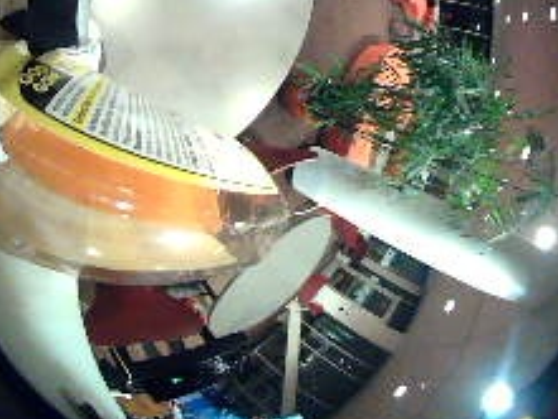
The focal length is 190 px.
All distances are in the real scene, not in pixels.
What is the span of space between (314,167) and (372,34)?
2.347 metres

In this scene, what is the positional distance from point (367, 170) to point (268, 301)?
1192 millimetres

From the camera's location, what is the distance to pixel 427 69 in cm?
53.2

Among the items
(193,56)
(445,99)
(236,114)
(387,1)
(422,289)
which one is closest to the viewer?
(193,56)

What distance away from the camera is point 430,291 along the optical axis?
13.250 ft

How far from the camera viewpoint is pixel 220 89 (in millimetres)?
314

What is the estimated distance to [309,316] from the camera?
17.586 ft

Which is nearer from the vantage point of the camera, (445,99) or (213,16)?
(213,16)

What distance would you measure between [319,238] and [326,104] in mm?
846

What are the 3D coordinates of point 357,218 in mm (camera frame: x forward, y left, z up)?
(1429, -593, -90)

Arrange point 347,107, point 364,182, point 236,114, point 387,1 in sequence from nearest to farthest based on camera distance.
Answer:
1. point 236,114
2. point 347,107
3. point 364,182
4. point 387,1

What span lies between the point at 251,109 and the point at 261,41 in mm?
158

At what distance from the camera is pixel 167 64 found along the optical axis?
223 mm

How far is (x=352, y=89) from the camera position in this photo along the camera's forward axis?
94.8 cm

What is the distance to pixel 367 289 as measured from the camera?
17.413ft

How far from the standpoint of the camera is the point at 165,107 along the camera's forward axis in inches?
10.54

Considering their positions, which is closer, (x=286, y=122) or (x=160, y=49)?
(x=160, y=49)

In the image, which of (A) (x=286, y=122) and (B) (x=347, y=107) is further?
(A) (x=286, y=122)

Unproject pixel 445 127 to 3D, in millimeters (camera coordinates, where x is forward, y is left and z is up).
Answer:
(597, -731, 295)

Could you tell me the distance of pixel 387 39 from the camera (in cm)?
213.8

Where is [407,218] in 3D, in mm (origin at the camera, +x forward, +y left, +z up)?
(1187, -877, -113)

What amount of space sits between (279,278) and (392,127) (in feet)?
3.758

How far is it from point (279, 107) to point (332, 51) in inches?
36.38
